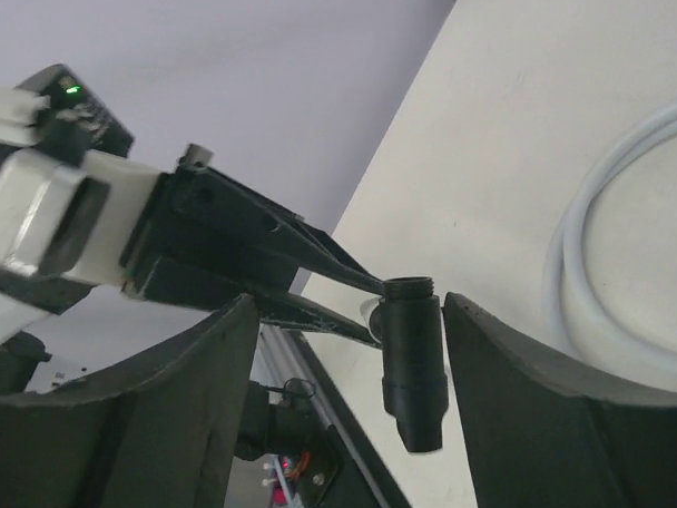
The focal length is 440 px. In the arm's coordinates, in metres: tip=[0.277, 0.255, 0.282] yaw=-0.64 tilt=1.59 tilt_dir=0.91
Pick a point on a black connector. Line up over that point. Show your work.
Black connector: pixel (414, 381)
Where the gripper would land: (403, 326)
Offset right in the image ≈ -0.007 m, ignoring height (the point only appears right of the landing spot because of the viewpoint)
Offset up in the image ≈ -0.016 m
Image right, in the arm's axes = (cos(yaw), sin(yaw)) = (cos(-0.64), sin(-0.64)) = (0.802, -0.597)
Image up, in the arm's axes = (-sin(yaw), cos(yaw)) = (0.597, 0.802)
Move = offset right × image right + offset up × image up = -0.007 × (0.802, -0.597) + (-0.016) × (0.597, 0.802) = (-0.015, -0.009) m
Target = tip + move = (0.277, 0.255) + (-0.015, -0.009) = (0.262, 0.246) m
Length of the move = √((-0.015)² + (-0.009)²) = 0.017 m
Already lined up (within 0.02 m)? 0.017 < 0.02, so yes
